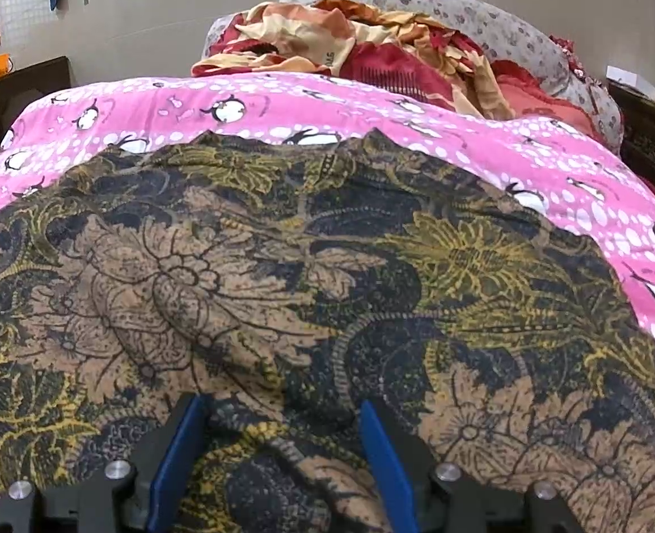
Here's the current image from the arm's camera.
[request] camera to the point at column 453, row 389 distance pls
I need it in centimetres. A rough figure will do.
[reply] Approx. 12 centimetres
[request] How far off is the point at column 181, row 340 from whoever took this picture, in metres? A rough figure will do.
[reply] Approx. 0.12 metres
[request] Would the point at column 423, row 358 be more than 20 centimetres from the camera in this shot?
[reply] No
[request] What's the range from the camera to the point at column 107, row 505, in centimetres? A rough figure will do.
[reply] Approx. 5 centimetres
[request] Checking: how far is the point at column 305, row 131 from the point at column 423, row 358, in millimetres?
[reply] Approx. 229 millimetres
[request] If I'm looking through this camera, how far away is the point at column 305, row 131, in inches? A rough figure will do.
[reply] Approx. 11 inches
